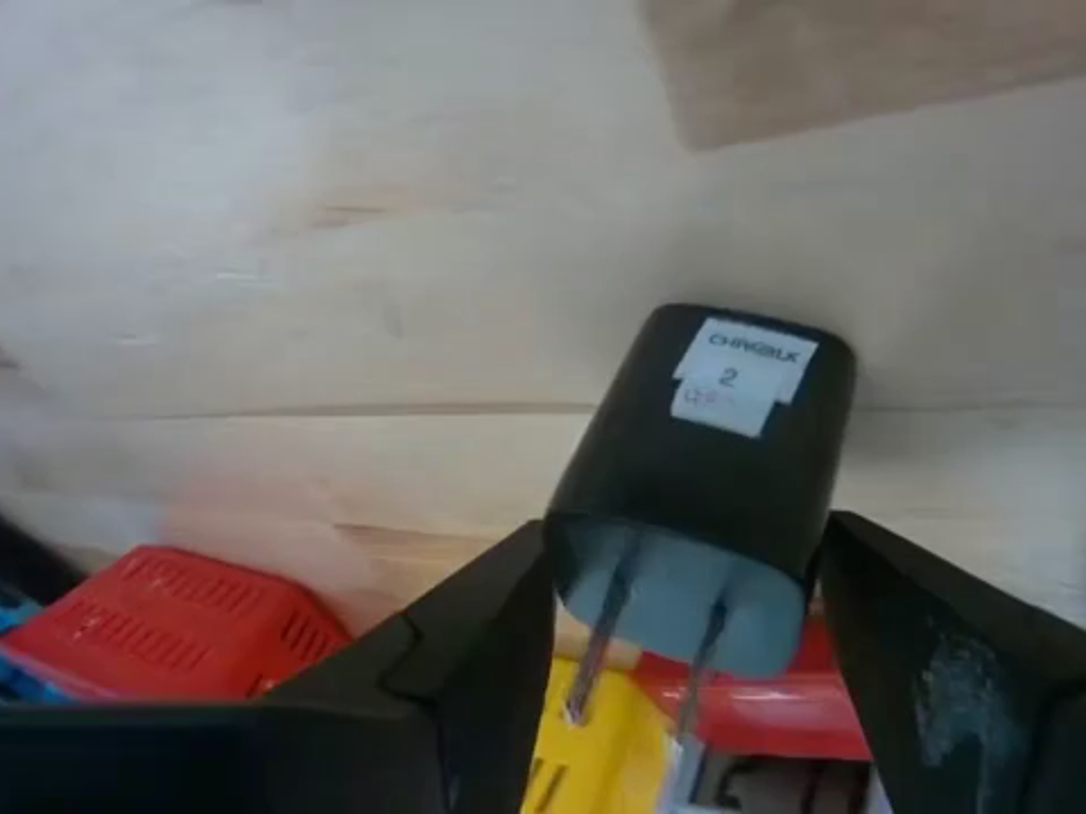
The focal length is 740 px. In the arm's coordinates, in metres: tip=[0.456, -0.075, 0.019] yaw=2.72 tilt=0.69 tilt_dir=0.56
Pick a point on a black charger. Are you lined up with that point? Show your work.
Black charger: pixel (704, 485)
Where the gripper would land, going straight down: (697, 541)
Error right in the picture: about 0.001 m
Error up in the picture: about 0.021 m
Picture right, in the arm's axes = (cos(yaw), sin(yaw)) = (cos(2.72), sin(2.72)) = (-0.912, 0.409)
Picture up, in the arm's axes = (-sin(yaw), cos(yaw)) = (-0.409, -0.912)
Move = error right * picture right + error up * picture up = 0.001 * (-0.912, 0.409) + 0.021 * (-0.409, -0.912) = (-0.010, -0.019) m
Target = tip + move = (0.456, -0.075) + (-0.010, -0.019) = (0.446, -0.094) m
Distance to move = sqrt((-0.010)^2 + (-0.019)^2) = 0.021 m
Lined up (within 0.02 m)? 0.021 >= 0.02, so no
